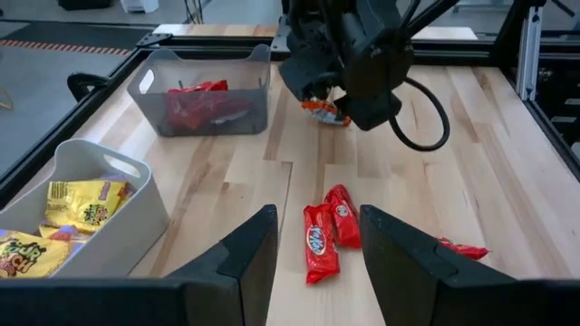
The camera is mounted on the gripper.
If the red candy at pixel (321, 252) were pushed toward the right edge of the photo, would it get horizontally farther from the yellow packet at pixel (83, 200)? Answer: yes
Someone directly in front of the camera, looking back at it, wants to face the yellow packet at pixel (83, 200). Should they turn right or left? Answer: right
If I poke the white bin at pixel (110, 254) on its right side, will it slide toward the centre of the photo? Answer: no
